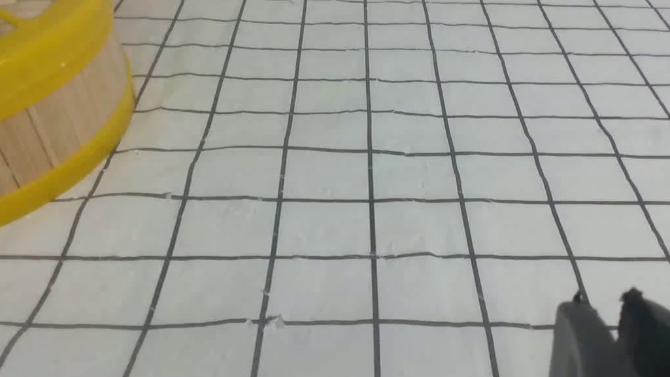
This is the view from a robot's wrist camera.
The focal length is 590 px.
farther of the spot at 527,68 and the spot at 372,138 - the spot at 527,68
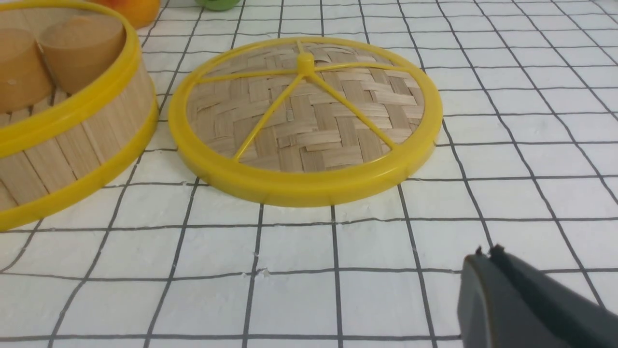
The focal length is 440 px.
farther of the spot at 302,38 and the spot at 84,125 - the spot at 302,38
